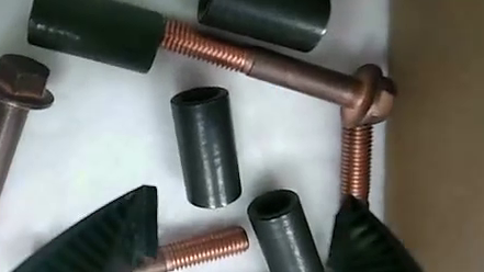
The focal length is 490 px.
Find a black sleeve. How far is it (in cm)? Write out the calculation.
Pixel: (290, 245)
Opposite edges: (263, 254), (312, 237)
Size in the image = √((312 - 263)² + (254 - 237)²) = 52 px
True size ≈ 1.7 cm
Distance = focal length · true size / size in the image = 490 · 1.7 / 52 = 16.0 cm
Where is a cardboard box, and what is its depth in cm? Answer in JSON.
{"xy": [449, 90], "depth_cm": 13.9}
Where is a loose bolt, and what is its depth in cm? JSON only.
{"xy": [0, 160], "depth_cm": 14.3}
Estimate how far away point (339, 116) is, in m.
0.167
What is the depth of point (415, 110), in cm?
15.6
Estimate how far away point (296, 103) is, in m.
0.163
